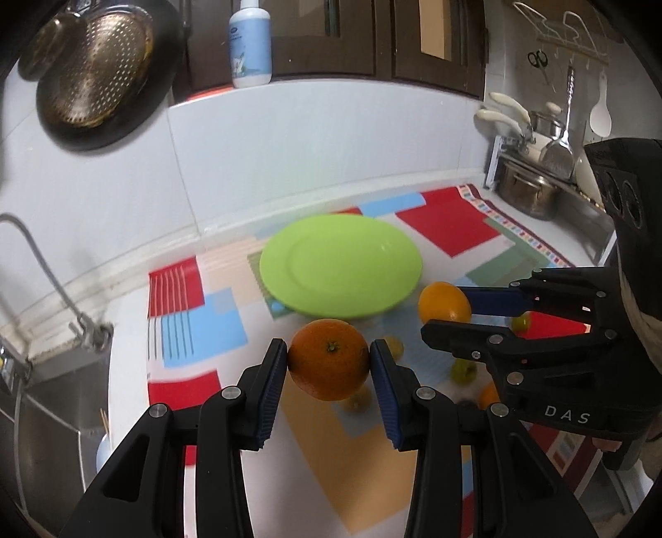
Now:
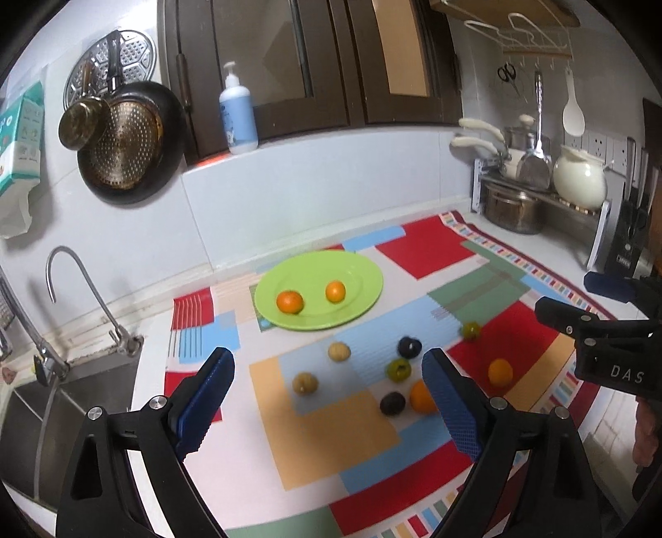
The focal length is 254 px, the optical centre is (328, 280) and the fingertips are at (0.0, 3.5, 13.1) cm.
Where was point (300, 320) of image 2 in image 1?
[327, 305]
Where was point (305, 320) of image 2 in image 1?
[333, 304]
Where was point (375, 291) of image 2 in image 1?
[416, 271]
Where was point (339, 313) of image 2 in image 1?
[378, 296]
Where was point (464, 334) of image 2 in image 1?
[514, 325]
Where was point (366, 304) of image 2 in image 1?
[408, 286]
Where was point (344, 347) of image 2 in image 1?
[397, 342]
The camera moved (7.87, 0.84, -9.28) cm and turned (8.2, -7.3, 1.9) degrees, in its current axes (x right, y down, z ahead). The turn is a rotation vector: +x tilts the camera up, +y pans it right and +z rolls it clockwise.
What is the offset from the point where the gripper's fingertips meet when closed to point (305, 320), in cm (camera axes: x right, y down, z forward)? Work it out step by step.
In image 1: (333, 304)
Lens distortion: small
With the camera's turn undone = (333, 304) rotated by (-8.2, 7.3, -1.9) degrees = (368, 341)
Shift in x = 368 - 305 = 63 px
Pixels from centre = 368 - 328 = 40 px
Depth = (focal length * move right - pixels from centre * move ahead) / shift = (254 * 7.87 - 40 * (-9.28)) / 63 = (1998.98 - (-371.2)) / 63 = 2370.18 / 63 = 37.6 cm
Right of the camera = (x - centre x) * depth / focal length = (305 - 328) * 37.6 / 254 = -3.4 cm
Down from the camera = (y - centre y) * depth / focal length = (320 - 280) * 37.6 / 254 = 5.9 cm
Offset = (right, down, depth) - fingertips = (-3.4, 5.9, 37.6) - (0.0, 3.5, 13.1) = (-3.4, 2.4, 24.5) cm
Would the fingertips close on that exact spot? no
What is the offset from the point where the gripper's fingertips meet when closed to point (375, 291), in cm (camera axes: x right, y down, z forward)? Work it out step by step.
In image 1: (416, 271)
Lens distortion: small
With the camera's turn undone = (416, 271) rotated by (-8.2, 7.3, -1.9) degrees = (455, 304)
Shift in x = 455 - 375 = 80 px
Pixels from centre = 455 - 328 = 127 px
Depth = (focal length * move right - pixels from centre * move ahead) / shift = (254 * 7.87 - 127 * (-9.28)) / 80 = (1998.98 - (-1178.56)) / 80 = 3177.54 / 80 = 39.7 cm
Right of the camera ~ 7.6 cm
Down from the camera ~ 1.7 cm
Offset = (right, down, depth) - fingertips = (7.6, 1.7, 39.7) - (0.0, 3.5, 13.1) = (7.6, -1.8, 26.6) cm
Would the fingertips close on that exact spot? no
